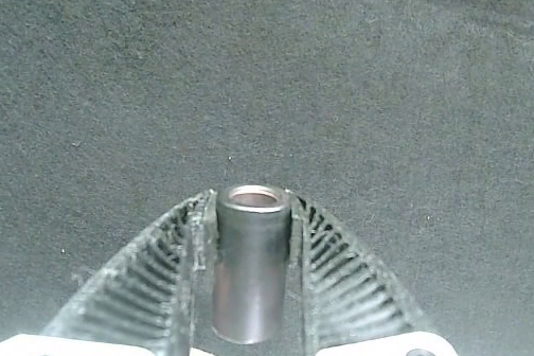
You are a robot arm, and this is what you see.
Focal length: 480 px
Range to the dark sleeve at <249, 272>? No need to be exact. Use a full sentence.
The camera sees the dark sleeve at <249, 272> at a depth of 122 millimeters.
Would the dark sleeve at <249, 272> go between two walls 40 millimeters apart? Write 1 for yes and 0 for no.
1
Length of the dark sleeve at <249, 272> (longest side)? No need to be exact. Use a full sentence.
Based on the photo, the length of the dark sleeve at <249, 272> is estimated at 41 millimeters.
